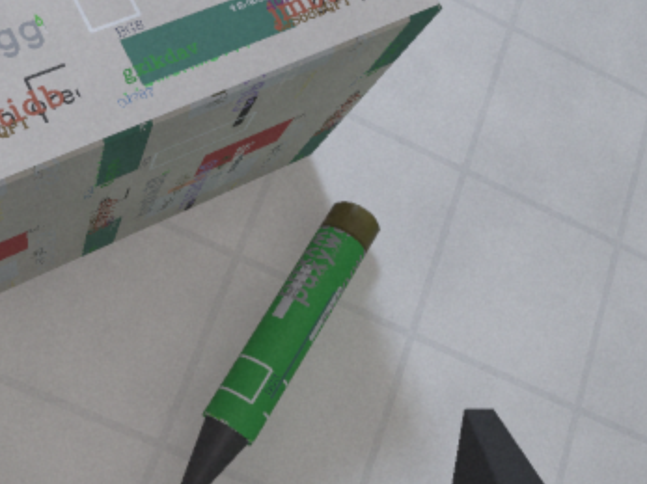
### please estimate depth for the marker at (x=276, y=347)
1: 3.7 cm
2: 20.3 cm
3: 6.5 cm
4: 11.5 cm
2: 20.3 cm

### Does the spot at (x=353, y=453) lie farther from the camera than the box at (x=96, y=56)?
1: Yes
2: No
1: Yes

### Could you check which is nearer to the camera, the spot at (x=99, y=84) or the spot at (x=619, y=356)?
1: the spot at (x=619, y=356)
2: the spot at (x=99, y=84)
2: the spot at (x=99, y=84)

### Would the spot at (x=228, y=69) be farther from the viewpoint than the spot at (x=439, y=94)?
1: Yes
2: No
2: No

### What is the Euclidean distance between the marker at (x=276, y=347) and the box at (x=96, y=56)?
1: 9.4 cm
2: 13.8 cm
1: 9.4 cm

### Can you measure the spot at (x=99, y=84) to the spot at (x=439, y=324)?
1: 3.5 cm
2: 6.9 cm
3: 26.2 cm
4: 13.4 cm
4: 13.4 cm

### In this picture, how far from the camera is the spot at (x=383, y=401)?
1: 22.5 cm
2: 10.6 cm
1: 22.5 cm

